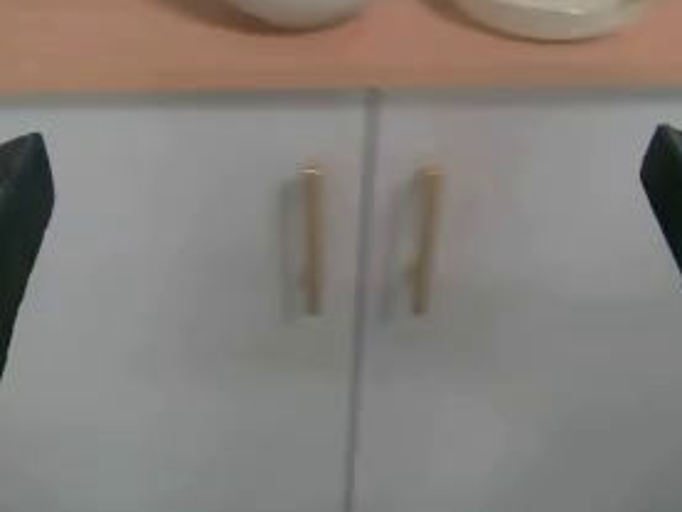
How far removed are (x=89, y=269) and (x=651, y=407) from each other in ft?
1.703

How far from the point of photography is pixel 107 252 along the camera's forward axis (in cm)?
58.5

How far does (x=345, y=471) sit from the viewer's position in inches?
33.56

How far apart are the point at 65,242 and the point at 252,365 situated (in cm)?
20.7

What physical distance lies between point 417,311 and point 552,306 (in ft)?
0.362

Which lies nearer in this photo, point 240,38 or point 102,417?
point 240,38

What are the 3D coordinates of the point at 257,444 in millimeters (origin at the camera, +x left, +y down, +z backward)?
(83, 185, -803)

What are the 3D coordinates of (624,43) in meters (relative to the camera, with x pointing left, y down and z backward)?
(-0.169, -0.128, -0.479)

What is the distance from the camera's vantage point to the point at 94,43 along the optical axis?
466 millimetres

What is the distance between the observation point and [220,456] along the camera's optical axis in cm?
81.9

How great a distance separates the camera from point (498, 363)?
27.69 inches

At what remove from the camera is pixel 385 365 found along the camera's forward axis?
0.703 metres

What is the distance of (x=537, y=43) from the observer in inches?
18.71

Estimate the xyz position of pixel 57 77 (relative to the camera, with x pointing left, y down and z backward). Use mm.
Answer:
(164, -103, -448)

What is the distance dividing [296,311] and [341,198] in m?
0.131

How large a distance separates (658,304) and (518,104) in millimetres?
245

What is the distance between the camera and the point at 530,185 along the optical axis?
1.803 ft

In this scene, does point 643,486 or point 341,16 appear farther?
point 643,486

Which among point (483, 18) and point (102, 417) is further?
point (102, 417)

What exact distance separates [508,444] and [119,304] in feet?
1.343

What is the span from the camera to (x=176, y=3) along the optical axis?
502 mm
